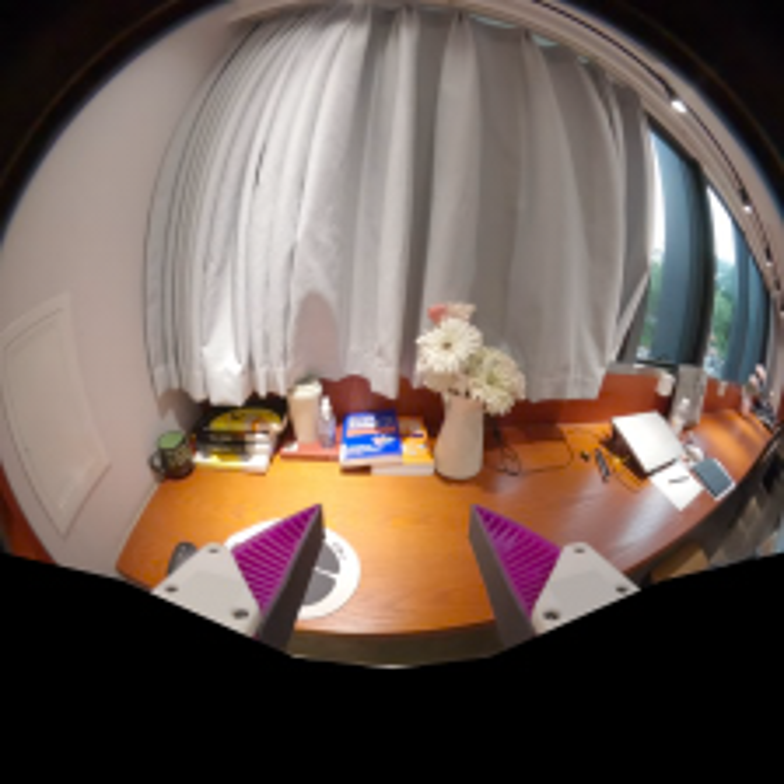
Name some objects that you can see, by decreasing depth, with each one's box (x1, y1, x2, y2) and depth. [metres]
blue book: [340, 410, 402, 466], 0.770 m
black cable: [490, 420, 574, 476], 0.766 m
clear plastic bottle: [318, 396, 336, 448], 0.735 m
white flower vase: [434, 396, 483, 480], 0.686 m
white flower: [416, 364, 458, 392], 0.617 m
green mug: [150, 430, 192, 480], 0.581 m
white flower: [416, 318, 483, 374], 0.570 m
white flower: [469, 346, 525, 416], 0.568 m
round white mat: [224, 518, 360, 620], 0.449 m
black computer mouse: [168, 542, 196, 574], 0.396 m

